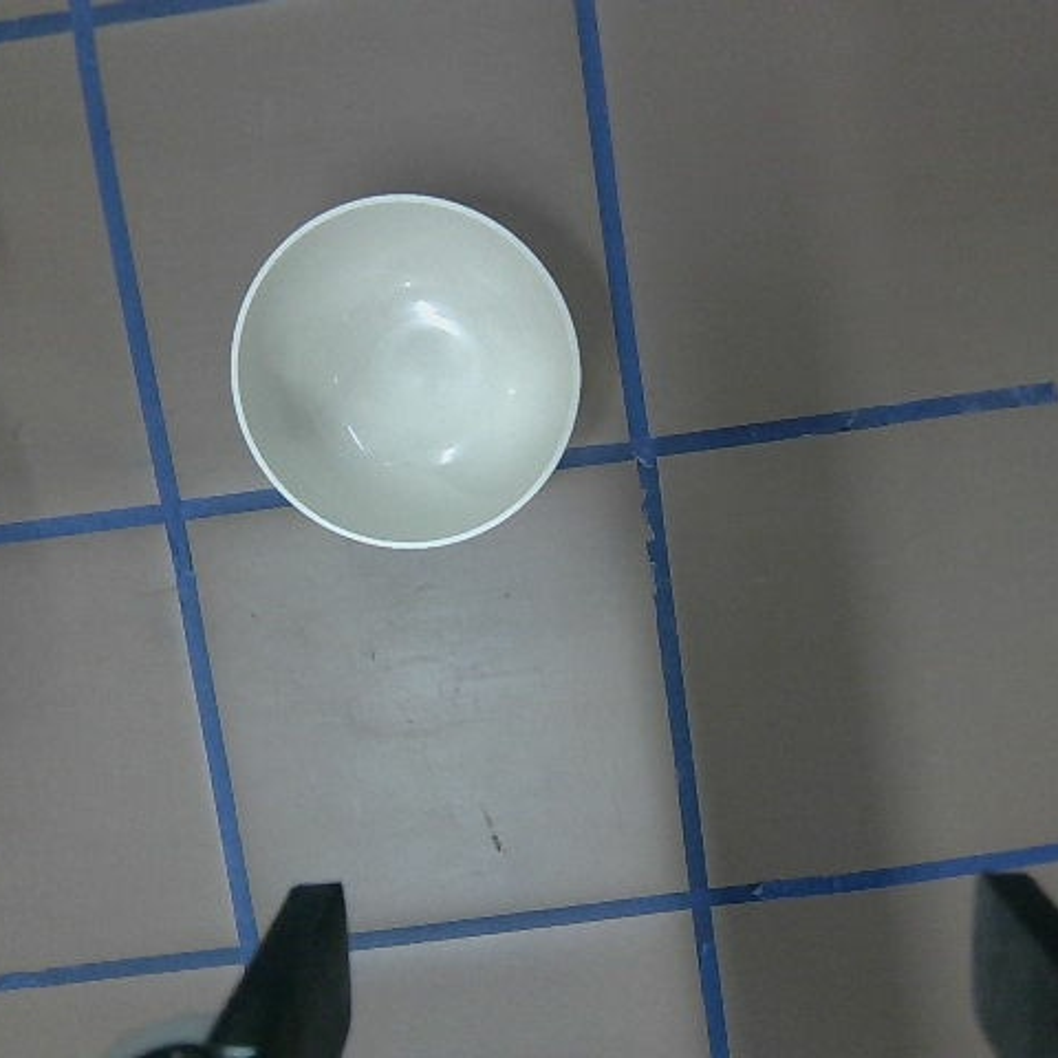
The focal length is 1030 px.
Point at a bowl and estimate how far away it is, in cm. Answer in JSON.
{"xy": [404, 347], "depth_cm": 50.8}
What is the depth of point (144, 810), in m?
0.55
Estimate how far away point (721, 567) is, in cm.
52.3
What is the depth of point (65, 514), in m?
0.52
